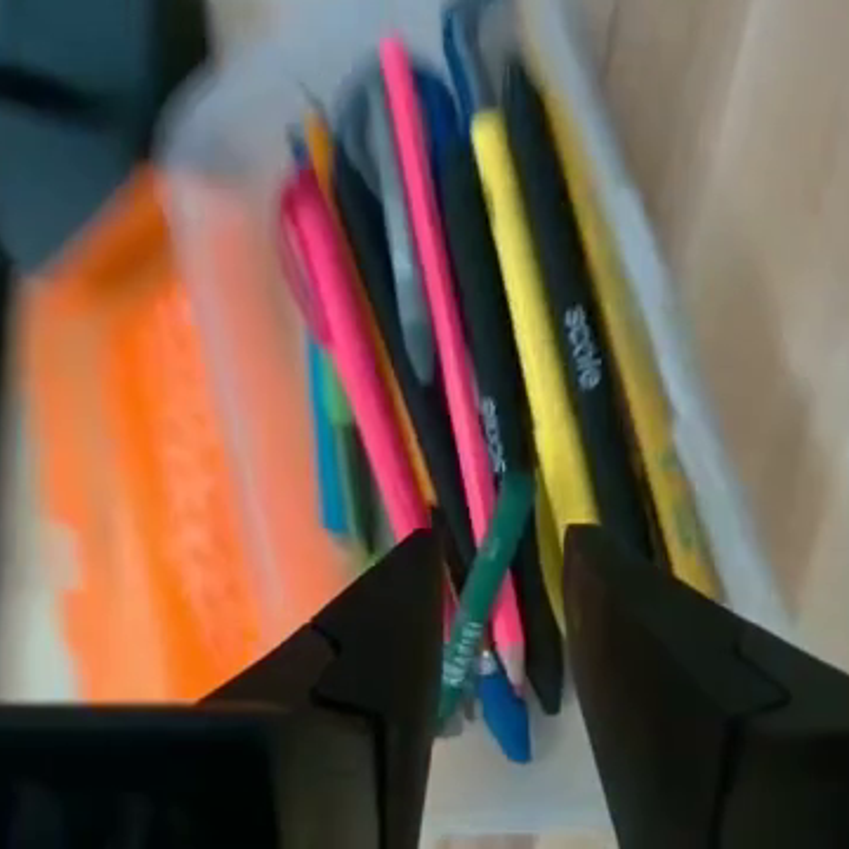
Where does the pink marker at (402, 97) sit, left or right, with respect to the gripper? left
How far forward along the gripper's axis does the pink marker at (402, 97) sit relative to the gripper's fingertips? ~4.7 inches
